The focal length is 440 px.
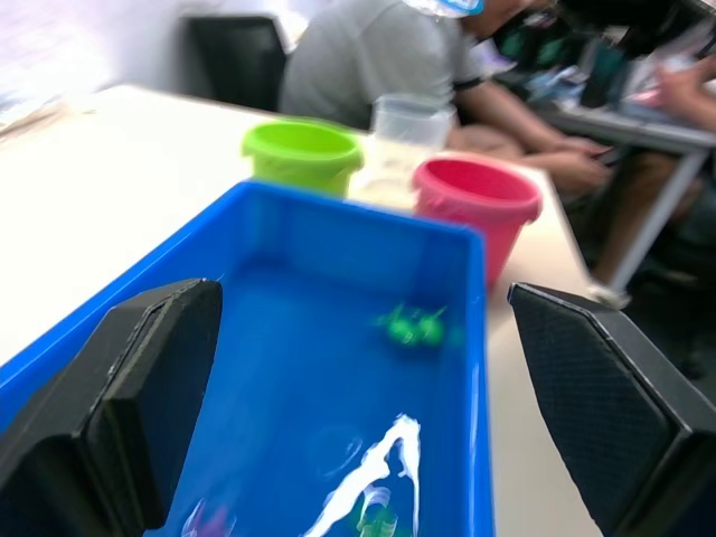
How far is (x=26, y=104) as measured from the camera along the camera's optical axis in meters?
0.628

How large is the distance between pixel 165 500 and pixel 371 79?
95.9 centimetres

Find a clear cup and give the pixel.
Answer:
(410, 126)

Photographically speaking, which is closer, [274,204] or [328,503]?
[328,503]

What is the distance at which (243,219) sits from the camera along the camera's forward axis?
338mm

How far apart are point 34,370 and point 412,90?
0.883 m

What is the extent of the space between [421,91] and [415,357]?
2.473 feet

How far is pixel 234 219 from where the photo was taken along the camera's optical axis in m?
0.325

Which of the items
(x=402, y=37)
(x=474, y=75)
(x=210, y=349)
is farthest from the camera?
(x=474, y=75)

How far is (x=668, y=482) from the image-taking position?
58 mm

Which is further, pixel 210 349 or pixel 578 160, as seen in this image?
pixel 578 160

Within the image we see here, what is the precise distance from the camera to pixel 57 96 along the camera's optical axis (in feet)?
2.232

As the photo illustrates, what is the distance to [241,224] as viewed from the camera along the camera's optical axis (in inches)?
13.19

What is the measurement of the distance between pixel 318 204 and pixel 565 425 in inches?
10.91

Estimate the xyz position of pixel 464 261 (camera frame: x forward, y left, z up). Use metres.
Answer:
(0.316, -0.082, 0.006)

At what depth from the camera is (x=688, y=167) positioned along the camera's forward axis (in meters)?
1.220

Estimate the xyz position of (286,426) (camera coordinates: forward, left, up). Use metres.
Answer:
(0.244, 0.035, -0.087)

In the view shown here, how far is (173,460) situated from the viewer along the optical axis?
0.072 metres
